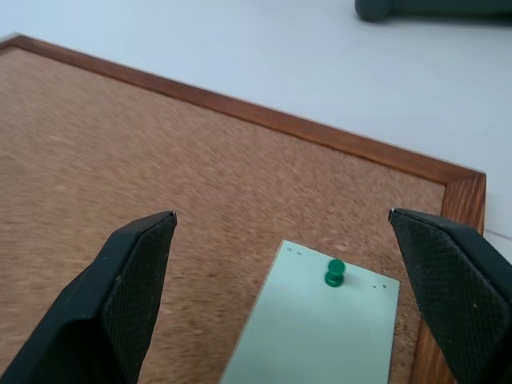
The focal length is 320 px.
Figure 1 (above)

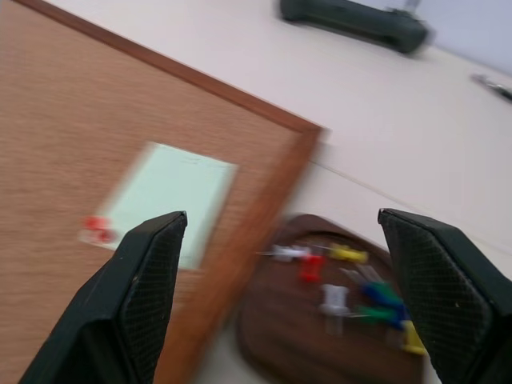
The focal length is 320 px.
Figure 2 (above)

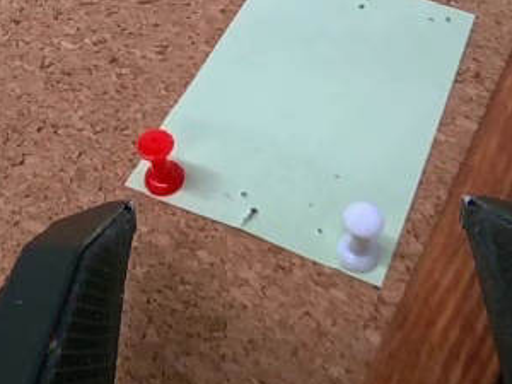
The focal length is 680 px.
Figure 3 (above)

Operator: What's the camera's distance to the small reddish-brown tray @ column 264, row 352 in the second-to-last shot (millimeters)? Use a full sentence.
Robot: Measured from the camera, the small reddish-brown tray @ column 264, row 352 in the second-to-last shot is 128 millimeters away.
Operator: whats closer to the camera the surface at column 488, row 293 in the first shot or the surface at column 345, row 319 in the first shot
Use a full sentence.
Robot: Checking the surface at column 488, row 293 in the first shot against the surface at column 345, row 319 in the first shot, the one with less depth is the surface at column 488, row 293 in the first shot.
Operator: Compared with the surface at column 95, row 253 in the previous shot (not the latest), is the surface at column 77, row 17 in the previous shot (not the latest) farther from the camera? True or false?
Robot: true
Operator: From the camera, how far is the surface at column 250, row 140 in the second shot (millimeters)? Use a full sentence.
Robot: The z-distance from the camera to the surface at column 250, row 140 in the second shot is 215 millimeters.
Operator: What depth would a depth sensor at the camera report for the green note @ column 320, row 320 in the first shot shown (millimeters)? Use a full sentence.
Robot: From the lens, the green note @ column 320, row 320 in the first shot shown is about 116 millimeters away.
